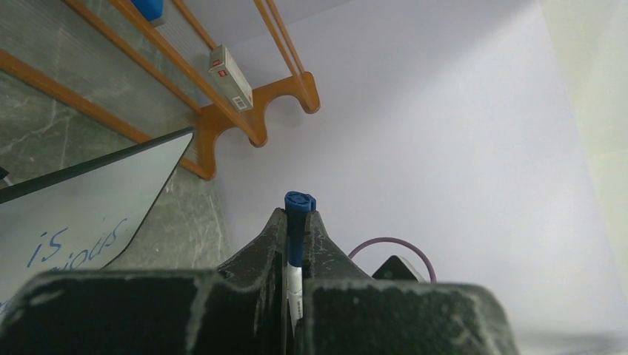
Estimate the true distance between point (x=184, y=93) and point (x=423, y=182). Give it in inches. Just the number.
23.5
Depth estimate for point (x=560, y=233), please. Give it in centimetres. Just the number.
70.8
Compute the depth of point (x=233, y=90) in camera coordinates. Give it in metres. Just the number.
0.585
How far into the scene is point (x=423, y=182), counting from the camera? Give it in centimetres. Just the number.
76.0
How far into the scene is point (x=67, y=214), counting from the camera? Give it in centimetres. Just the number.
21.7
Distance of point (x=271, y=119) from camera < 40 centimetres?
no
